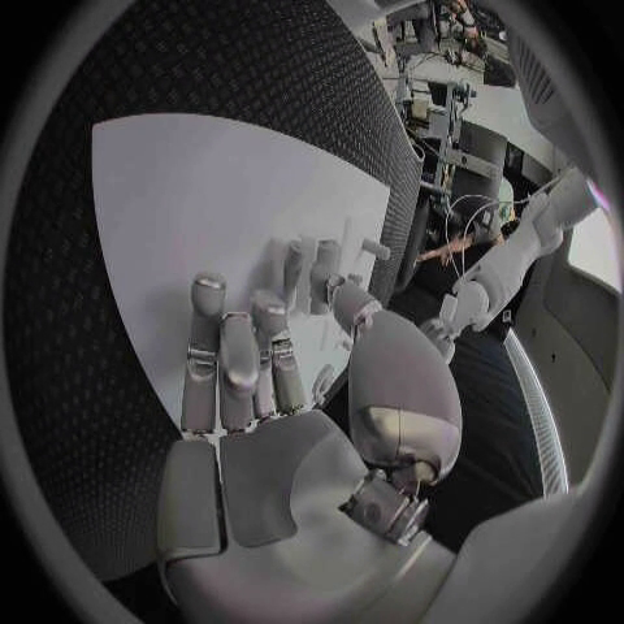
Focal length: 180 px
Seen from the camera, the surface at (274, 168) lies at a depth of eleven centimetres.
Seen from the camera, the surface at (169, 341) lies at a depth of nine centimetres.
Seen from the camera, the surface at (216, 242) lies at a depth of ten centimetres.
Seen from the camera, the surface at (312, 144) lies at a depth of thirteen centimetres.
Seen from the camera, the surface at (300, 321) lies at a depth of twenty-one centimetres.
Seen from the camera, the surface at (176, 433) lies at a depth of twelve centimetres.
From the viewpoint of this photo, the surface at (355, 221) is twenty-two centimetres away.
